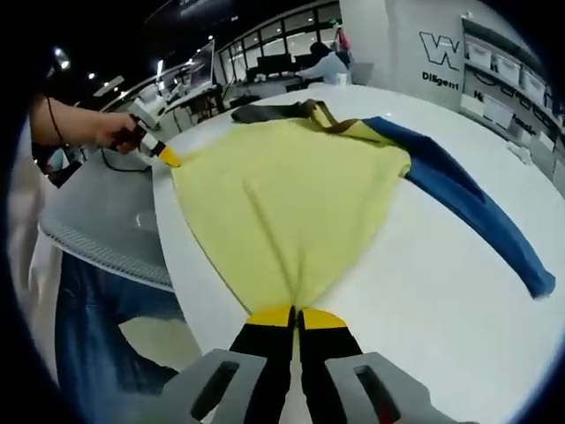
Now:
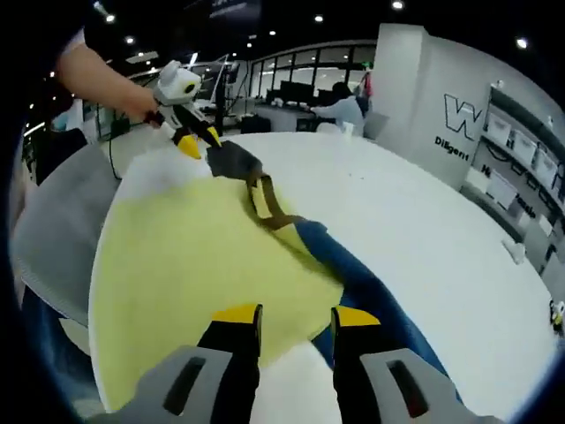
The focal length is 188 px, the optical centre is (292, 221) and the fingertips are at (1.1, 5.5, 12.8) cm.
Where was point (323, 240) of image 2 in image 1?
[387, 125]
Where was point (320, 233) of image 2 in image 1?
[383, 121]
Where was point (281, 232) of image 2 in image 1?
[350, 130]
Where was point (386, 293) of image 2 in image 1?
[438, 146]
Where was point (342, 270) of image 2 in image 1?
[405, 137]
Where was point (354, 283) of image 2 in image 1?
[415, 144]
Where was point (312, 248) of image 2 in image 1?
[380, 131]
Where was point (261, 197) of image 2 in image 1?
[322, 115]
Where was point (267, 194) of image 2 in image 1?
[325, 112]
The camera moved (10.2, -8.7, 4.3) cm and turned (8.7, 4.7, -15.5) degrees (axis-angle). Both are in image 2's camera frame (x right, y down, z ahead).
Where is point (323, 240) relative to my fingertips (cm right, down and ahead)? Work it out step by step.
Same point in image 1: (387, 125)
Lens distortion: too large to triangulate
Estimated depth ≈ 20.6 cm
Right of the camera = (x - centre x) · depth / focal length = (323 - 292) · 20.6 / 188 = 3.4 cm
Down from the camera = (y - centre y) · depth / focal length = (240 - 221) · 20.6 / 188 = 2.1 cm
From the fingertips = (right, down, depth) - fingertips = (3.4, 2.1, 20.6) - (1.1, 5.5, 12.8) = (2.3, -3.4, 7.8) cm
Would closing now pinch that exact spot? no
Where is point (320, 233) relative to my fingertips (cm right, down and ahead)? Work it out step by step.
Same point in image 1: (383, 121)
Lens distortion: too large to triangulate
Estimated depth ≈ 21.2 cm
Right of the camera = (x - centre x) · depth / focal length = (320 - 292) · 21.2 / 188 = 3.2 cm
Down from the camera = (y - centre y) · depth / focal length = (233 - 221) · 21.2 / 188 = 1.4 cm
From the fingertips = (right, down, depth) - fingertips = (3.2, 1.4, 21.2) - (1.1, 5.5, 12.8) = (2.1, -4.1, 8.4) cm
Would closing now pinch that exact spot? no
